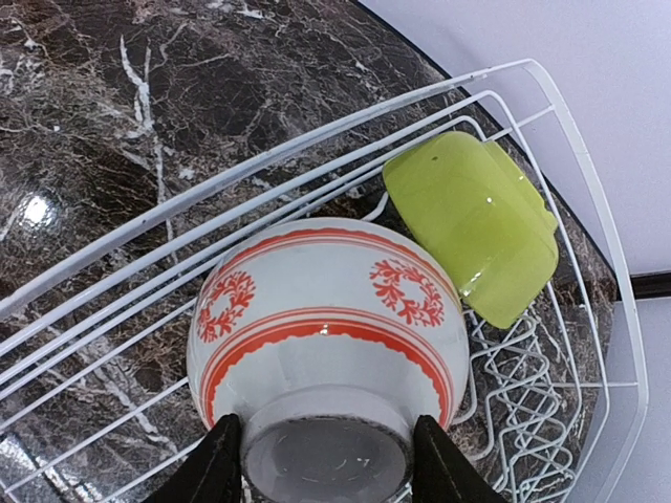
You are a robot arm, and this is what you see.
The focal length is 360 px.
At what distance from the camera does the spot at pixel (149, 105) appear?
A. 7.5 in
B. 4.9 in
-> A. 7.5 in
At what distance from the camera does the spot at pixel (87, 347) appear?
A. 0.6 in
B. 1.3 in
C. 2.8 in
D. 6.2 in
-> D. 6.2 in
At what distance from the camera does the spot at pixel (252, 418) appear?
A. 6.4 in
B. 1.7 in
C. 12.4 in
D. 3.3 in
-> D. 3.3 in
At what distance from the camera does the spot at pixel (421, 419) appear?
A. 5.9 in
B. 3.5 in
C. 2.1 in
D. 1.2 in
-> B. 3.5 in
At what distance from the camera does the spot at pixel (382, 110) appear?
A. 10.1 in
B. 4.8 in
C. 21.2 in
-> B. 4.8 in
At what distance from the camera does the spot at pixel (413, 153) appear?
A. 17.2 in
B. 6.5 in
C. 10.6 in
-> B. 6.5 in
